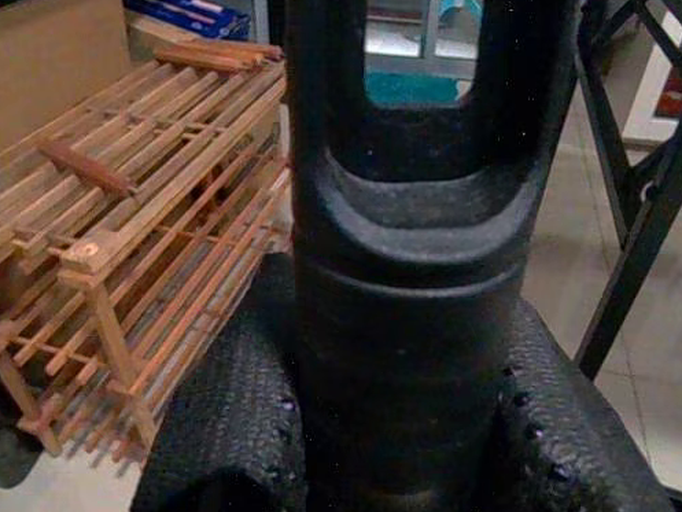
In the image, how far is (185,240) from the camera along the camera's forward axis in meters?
0.953

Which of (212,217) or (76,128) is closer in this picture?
(76,128)

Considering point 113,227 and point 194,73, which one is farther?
point 194,73

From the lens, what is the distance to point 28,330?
0.765 m

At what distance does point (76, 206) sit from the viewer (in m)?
0.612

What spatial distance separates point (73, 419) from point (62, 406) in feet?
0.157

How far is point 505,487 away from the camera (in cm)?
6.3

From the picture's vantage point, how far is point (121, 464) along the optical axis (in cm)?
87.2

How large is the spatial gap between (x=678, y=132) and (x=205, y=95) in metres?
0.674

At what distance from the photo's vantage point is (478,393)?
0.195 ft

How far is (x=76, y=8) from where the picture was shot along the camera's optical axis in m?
0.842

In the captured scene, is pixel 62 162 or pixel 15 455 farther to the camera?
pixel 15 455

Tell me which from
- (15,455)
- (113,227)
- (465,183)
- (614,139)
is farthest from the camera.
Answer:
(15,455)

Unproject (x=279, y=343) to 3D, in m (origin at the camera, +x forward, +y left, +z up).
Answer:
(0.066, 0.007, -0.011)

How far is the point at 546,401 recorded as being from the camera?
2.41 inches

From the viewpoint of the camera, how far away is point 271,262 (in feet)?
0.274

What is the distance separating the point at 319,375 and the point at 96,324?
602 mm

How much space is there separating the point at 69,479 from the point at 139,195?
1.659 feet

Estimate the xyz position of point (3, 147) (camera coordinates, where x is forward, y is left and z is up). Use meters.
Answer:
(0.755, 0.475, 0.153)

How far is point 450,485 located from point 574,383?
0.019 metres

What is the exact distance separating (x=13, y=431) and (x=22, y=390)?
0.292ft

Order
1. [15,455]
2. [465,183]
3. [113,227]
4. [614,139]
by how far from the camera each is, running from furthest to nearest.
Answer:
[15,455] > [614,139] > [113,227] > [465,183]

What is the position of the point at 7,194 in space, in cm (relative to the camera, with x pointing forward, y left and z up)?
(62.9, 38.9, 7.2)
